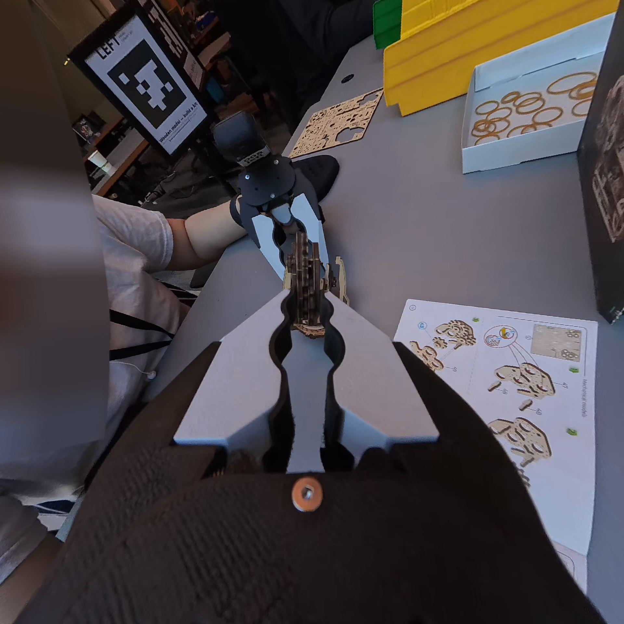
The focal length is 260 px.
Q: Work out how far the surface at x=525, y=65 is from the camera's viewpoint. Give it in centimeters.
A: 35.5
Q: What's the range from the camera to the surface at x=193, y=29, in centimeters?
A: 400.2
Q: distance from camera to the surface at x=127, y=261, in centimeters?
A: 40.7
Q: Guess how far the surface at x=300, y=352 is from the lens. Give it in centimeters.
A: 31.1
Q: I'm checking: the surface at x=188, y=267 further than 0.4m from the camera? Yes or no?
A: Yes.
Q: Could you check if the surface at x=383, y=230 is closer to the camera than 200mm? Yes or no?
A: No.
